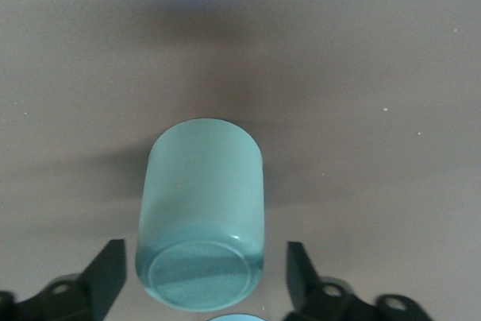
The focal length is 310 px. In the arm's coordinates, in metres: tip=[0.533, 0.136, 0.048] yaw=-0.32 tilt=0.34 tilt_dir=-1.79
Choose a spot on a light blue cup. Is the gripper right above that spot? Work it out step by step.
Light blue cup: at (199, 257)
Spot straight below the gripper: (208, 251)
Gap right in the image ≈ -0.002 m
Gap up in the image ≈ 0.027 m
Image right, in the arm's axes = (cos(yaw), sin(yaw)) = (cos(-0.32), sin(-0.32)) = (0.949, -0.315)
Image up, in the arm's axes = (-sin(yaw), cos(yaw)) = (0.315, 0.949)
Move = gap right * image right + gap up * image up = -0.002 * (0.949, -0.315) + 0.027 * (0.315, 0.949) = (0.007, 0.026) m
Goal = tip + move = (0.533, 0.136) + (0.007, 0.026) = (0.540, 0.162) m
Distance to move = sqrt(0.007^2 + 0.026^2) = 0.027 m
Lined up (within 0.02 m)? 0.027 >= 0.02, so no
